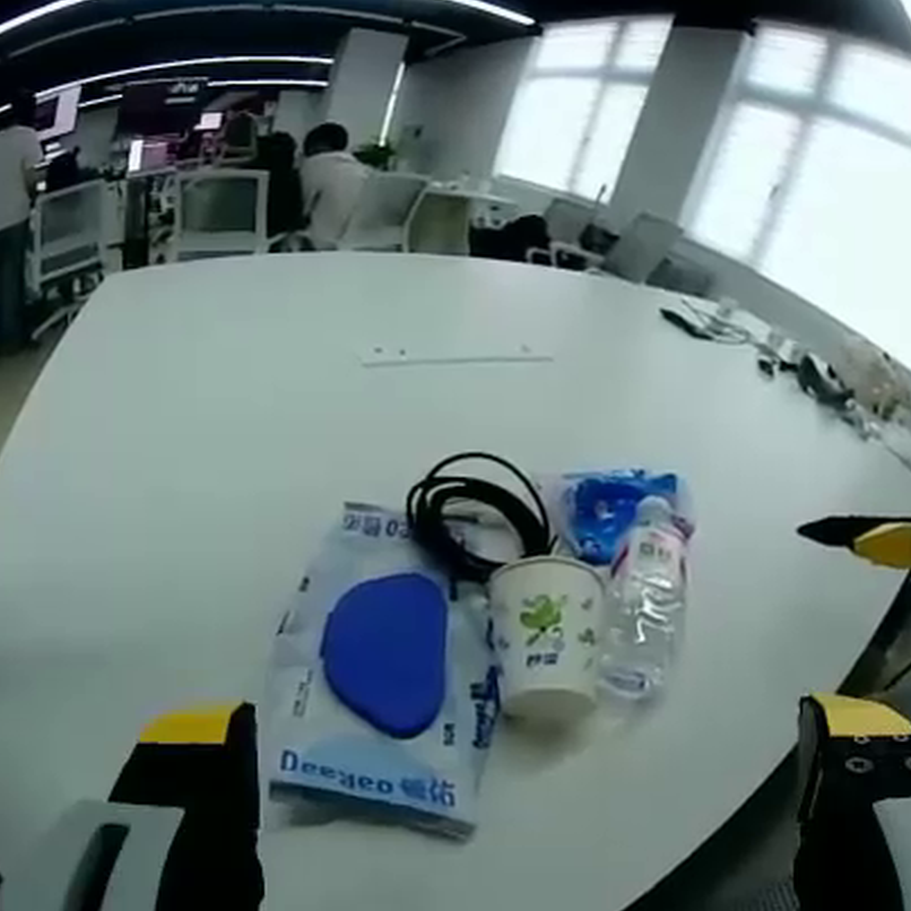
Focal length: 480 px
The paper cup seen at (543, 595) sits 26.5 centimetres from the camera.
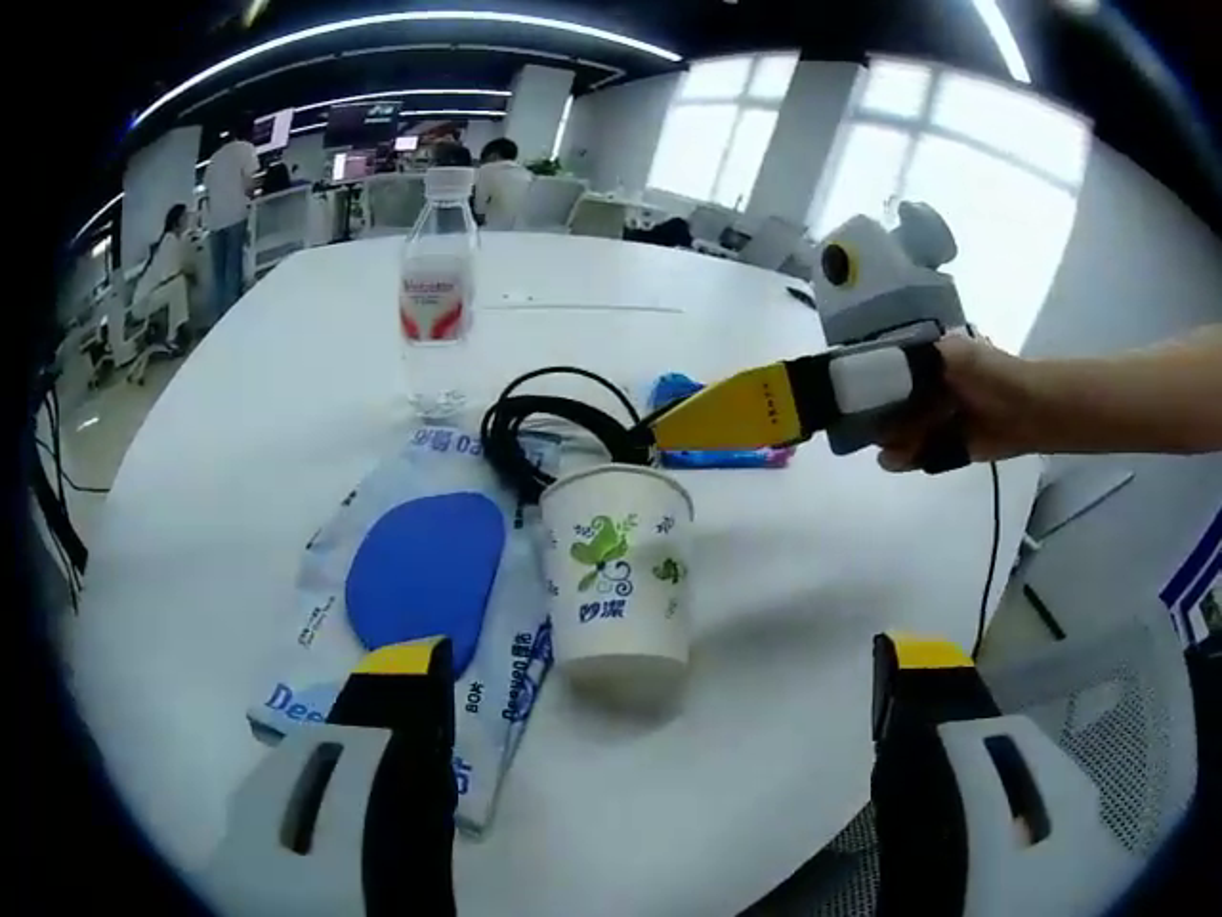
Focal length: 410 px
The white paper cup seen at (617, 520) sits 15.9 centimetres from the camera.
